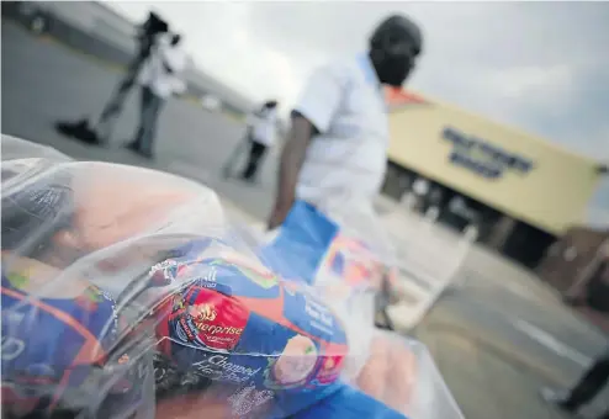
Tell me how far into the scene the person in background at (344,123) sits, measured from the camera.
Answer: approx. 1.50 m
